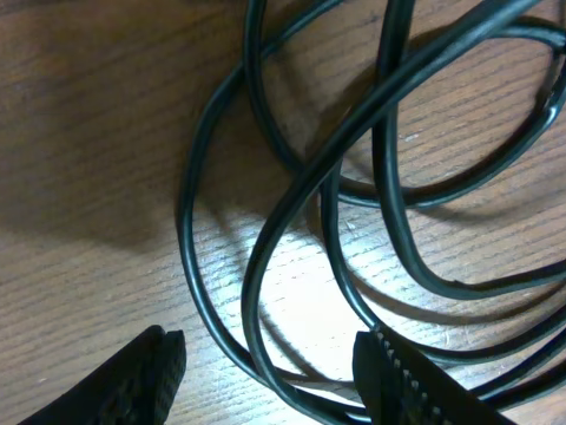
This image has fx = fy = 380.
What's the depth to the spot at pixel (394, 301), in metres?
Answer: Approx. 0.135 metres.
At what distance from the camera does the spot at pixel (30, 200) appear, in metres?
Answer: Approx. 0.109 metres.
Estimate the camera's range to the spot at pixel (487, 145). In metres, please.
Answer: Approx. 0.122 metres.
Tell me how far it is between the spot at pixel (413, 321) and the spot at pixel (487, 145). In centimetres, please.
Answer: Approx. 6.5 centimetres.
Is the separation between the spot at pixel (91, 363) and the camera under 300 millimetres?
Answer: Yes.
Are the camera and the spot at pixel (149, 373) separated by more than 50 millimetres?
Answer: Yes.
